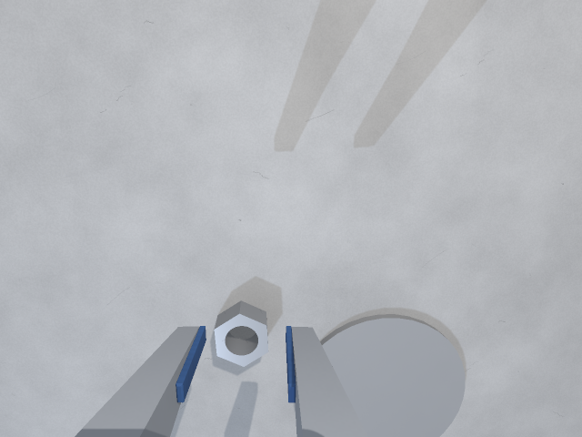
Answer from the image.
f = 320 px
I want to know how far the coaster @ (397, 375) is from the camera. (Unit: mm)
The coaster @ (397, 375) sits 180 mm from the camera.

What is the true 3D distance from the coaster @ (397, 375) to the nut @ (240, 346), in mm?
The nut @ (240, 346) lies at a distance from the coaster @ (397, 375) of about 90 mm.

Could you work out the distance between the spot at (218, 158) and the spot at (158, 186), in mm?
The vector from the spot at (218, 158) to the spot at (158, 186) has a length of 31 mm.

Tell me which of the nut @ (240, 346) and the spot at (543, 376) sits nearer to the lens.
Of the nut @ (240, 346) and the spot at (543, 376), the shallower in depth is the nut @ (240, 346).

Which one is less deep in the scene, the spot at (60, 222) or the spot at (508, 209)?
Between the spot at (508, 209) and the spot at (60, 222), the nearer to the camera turns out to be the spot at (60, 222).

In this picture, how far from the camera is the spot at (243, 377), in mm?
The camera sees the spot at (243, 377) at a depth of 175 mm.

